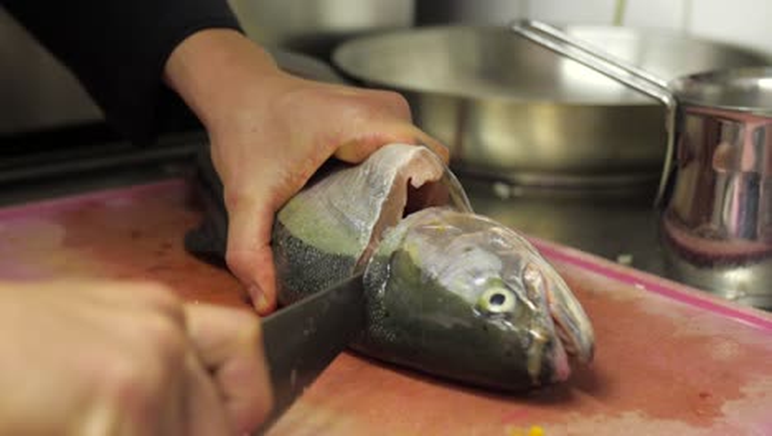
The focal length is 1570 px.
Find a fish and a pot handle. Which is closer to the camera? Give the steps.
Fish: pixel (424, 273), depth ≈ 83.7 cm
Pot handle: pixel (612, 73), depth ≈ 99.7 cm
Compare the depths: 83.7 < 99.7
Closer to the camera: fish
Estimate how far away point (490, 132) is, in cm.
106.8
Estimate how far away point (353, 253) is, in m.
0.874
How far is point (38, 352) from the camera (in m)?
0.608
